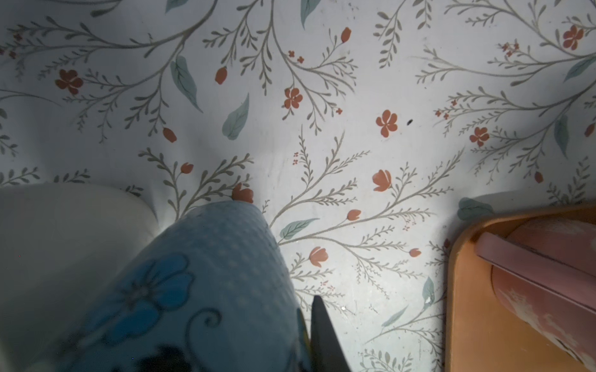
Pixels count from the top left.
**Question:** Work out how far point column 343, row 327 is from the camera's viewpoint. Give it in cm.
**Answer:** approximately 18.5 cm

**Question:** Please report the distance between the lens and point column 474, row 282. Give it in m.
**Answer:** approximately 0.181 m

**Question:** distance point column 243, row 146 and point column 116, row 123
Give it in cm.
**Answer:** approximately 8.4 cm

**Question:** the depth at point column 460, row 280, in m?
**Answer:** approximately 0.180 m

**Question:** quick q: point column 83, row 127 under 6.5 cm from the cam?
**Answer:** no

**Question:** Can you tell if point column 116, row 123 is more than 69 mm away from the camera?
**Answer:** yes

